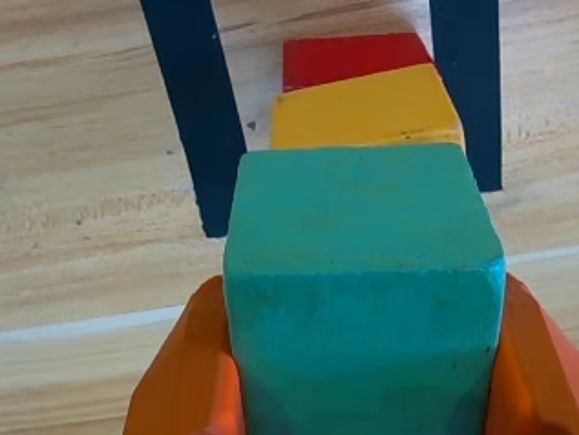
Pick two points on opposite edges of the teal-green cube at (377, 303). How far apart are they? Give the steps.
Real size ≈ 4.1 cm
Edge pixels: (229, 307), (503, 300)
Apparent size = √((503 − 229)² + (307 − 300)²) = 274 px
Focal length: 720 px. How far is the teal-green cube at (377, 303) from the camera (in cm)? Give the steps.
Distance from the camera = focal length × real size ÷ apparent size = 720 × 4.1 ÷ 274 = 10.8 cm
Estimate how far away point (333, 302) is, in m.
0.107
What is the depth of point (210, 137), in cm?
23.0
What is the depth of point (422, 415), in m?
0.118
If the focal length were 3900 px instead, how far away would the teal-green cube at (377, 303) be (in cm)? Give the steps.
Distance from the camera = focal length × real size ÷ apparent size = 3900 × 4.1 ÷ 274 = 58.4 cm
